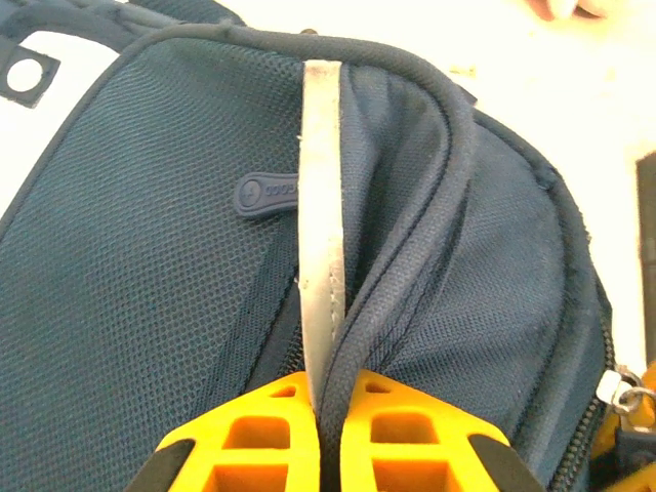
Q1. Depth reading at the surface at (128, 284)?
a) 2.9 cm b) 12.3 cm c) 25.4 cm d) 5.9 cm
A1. b)

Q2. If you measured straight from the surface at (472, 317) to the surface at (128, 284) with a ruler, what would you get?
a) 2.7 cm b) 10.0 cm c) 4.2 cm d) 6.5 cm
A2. b)

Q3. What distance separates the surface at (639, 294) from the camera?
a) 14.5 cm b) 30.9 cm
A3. b)

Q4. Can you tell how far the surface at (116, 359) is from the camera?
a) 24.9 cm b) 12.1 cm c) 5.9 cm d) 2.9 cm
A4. b)

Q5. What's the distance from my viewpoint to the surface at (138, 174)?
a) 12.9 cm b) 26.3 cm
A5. a)

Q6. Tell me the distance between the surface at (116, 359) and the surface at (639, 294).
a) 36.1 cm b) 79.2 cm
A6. a)

